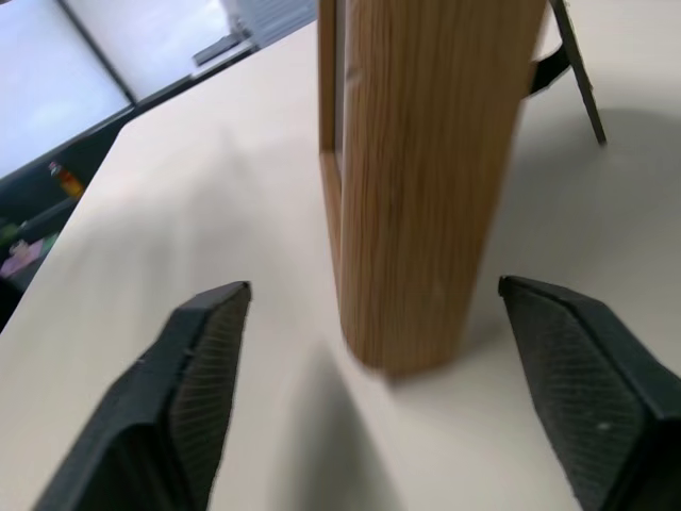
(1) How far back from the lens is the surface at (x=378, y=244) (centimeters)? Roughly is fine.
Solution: roughly 9 cm
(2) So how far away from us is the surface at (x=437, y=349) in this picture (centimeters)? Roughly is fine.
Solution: roughly 11 cm
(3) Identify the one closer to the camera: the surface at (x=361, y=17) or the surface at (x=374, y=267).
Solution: the surface at (x=361, y=17)
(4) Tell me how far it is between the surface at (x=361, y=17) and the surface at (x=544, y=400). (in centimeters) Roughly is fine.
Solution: roughly 8 cm
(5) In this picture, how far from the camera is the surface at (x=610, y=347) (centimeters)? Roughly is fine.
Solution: roughly 7 cm
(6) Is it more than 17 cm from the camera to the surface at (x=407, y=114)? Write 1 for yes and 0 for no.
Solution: 0
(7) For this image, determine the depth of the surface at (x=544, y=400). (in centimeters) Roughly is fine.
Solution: roughly 8 cm
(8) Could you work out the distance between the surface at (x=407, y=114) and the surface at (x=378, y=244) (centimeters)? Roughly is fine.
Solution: roughly 3 cm
